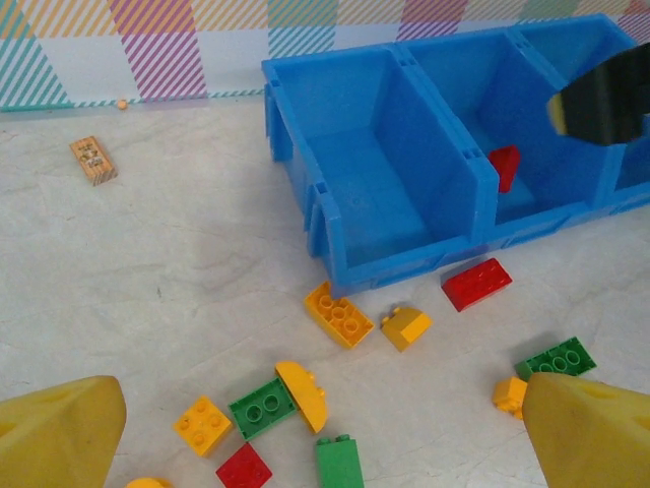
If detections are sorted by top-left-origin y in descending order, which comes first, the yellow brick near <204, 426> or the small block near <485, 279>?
the yellow brick
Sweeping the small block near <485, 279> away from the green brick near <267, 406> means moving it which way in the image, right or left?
right
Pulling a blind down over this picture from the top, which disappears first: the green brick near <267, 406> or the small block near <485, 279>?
the small block
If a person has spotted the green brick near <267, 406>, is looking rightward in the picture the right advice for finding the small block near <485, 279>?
yes
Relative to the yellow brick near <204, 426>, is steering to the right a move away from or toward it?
away from
